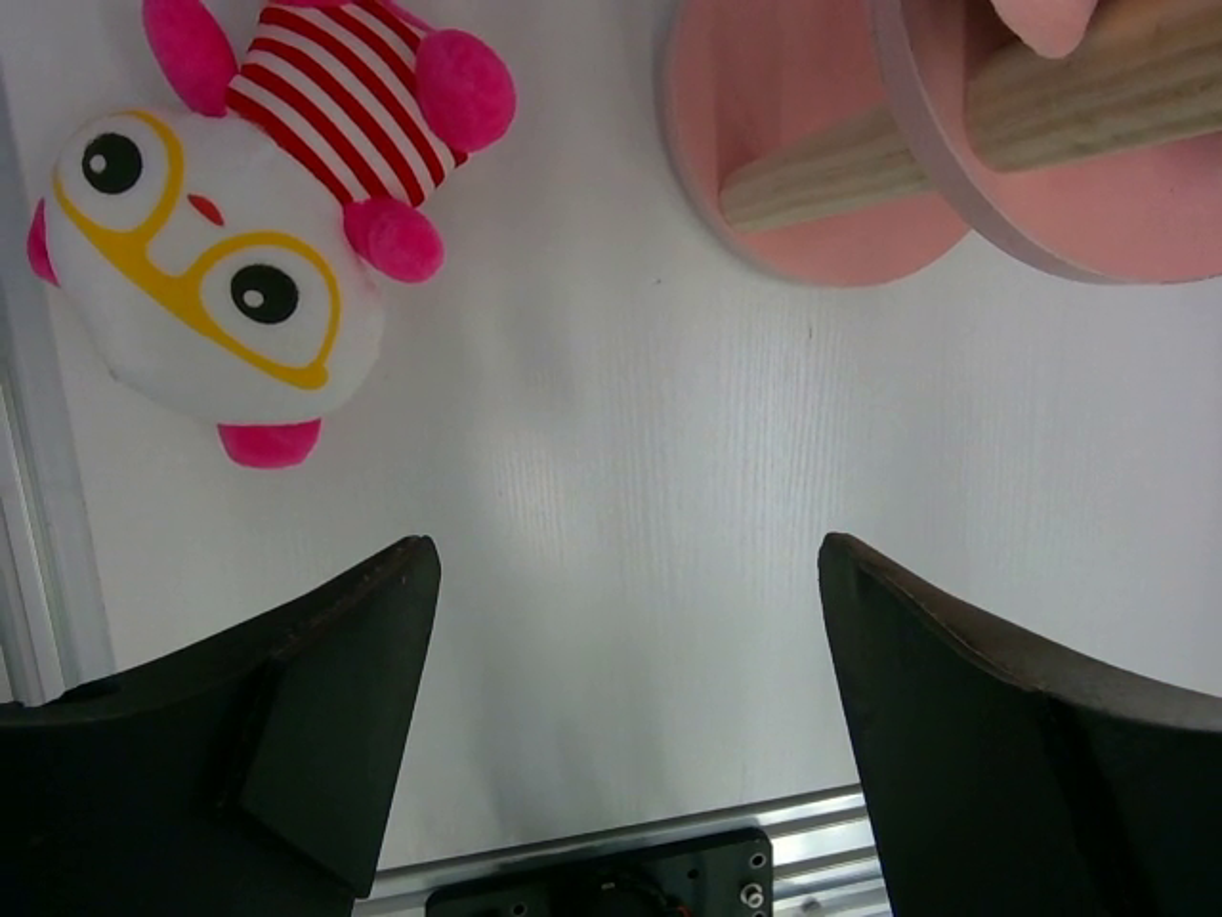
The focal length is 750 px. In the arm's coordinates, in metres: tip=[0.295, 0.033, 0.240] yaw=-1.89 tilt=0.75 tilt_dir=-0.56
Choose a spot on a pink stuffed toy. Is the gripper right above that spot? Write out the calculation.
Pink stuffed toy: at (214, 237)
Spot straight below the gripper: (530, 435)
Offset right in the image ≈ -0.110 m
Offset up in the image ≈ 0.079 m
Image right, in the arm's axes = (cos(yaw), sin(yaw)) = (cos(-1.89), sin(-1.89)) = (-0.314, -0.949)
Image up, in the arm's axes = (-sin(yaw), cos(yaw)) = (0.949, -0.314)
Move = offset right * image right + offset up * image up = -0.110 * (-0.314, -0.949) + 0.079 * (0.949, -0.314) = (0.110, 0.080) m
New position = tip + move = (0.295, 0.033) + (0.110, 0.080) = (0.405, 0.113) m
Length of the move = sqrt(0.110^2 + 0.080^2) = 0.136 m
Lined up (within 0.02 m)? 0.136 >= 0.02, so no
